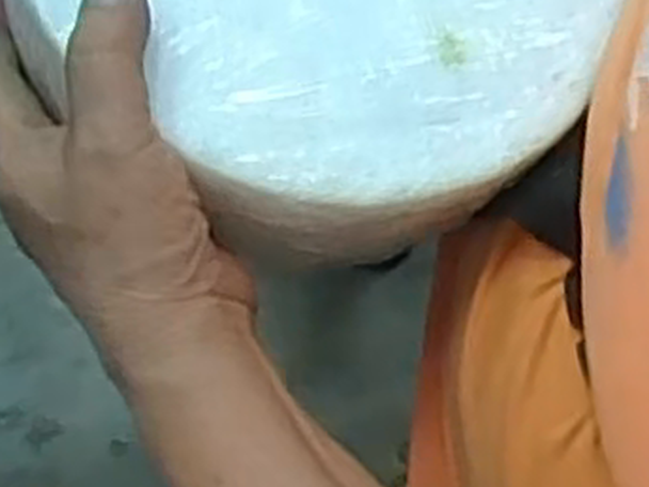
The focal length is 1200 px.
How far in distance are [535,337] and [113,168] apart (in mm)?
136

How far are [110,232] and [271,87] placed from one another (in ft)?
0.205

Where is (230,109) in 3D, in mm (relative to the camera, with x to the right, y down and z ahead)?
(-26, -37, 331)

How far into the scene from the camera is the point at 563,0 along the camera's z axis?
36.7cm

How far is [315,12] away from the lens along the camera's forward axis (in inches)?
13.62

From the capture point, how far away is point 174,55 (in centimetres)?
33.1

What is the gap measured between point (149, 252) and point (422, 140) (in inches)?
3.39

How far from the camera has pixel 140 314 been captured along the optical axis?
31.6 centimetres

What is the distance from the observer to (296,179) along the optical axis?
335 millimetres

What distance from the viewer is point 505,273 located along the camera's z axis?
1.237 ft

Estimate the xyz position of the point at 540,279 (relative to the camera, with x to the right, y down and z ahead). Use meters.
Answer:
(0.064, 0.010, 0.368)

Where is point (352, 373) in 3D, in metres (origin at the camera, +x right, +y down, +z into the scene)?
(0.020, 0.095, 0.913)

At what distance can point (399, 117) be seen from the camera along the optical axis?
1.131 feet

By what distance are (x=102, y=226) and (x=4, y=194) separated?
4.5 centimetres

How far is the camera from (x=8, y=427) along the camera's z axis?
0.923m

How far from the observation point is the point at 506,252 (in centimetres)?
37.8

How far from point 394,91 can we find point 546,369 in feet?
0.301

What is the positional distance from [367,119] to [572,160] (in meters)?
0.064
